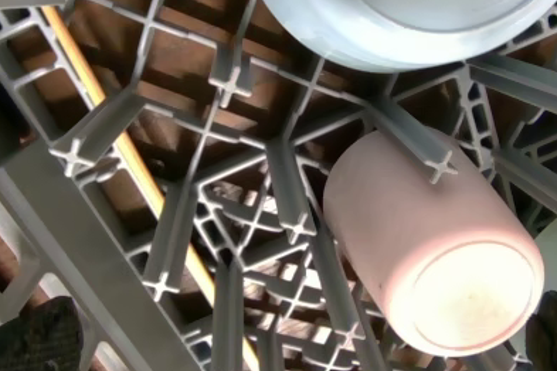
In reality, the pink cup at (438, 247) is 2.3 inches wide.
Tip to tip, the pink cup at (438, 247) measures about 3.9 inches.
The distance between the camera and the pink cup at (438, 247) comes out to 5.9 inches.
